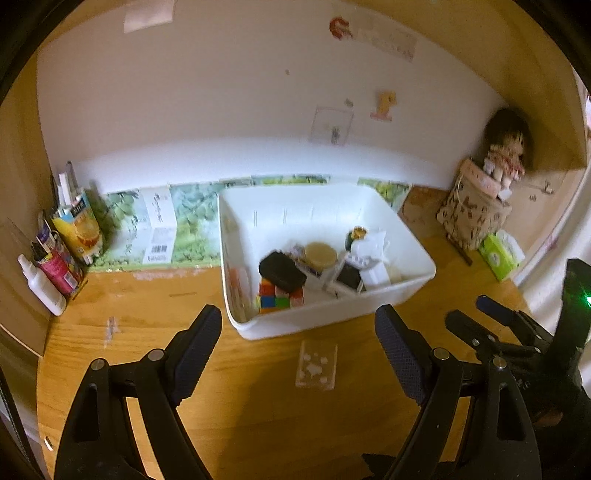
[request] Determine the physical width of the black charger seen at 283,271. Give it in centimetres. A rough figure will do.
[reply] 4
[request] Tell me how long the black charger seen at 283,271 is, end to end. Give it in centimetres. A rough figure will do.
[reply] 6
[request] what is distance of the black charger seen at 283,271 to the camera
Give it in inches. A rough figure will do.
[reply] 11
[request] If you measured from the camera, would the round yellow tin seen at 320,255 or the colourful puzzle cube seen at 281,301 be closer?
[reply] colourful puzzle cube
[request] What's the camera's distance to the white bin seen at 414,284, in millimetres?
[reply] 305
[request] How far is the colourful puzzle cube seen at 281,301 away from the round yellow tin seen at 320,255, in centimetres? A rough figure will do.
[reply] 11
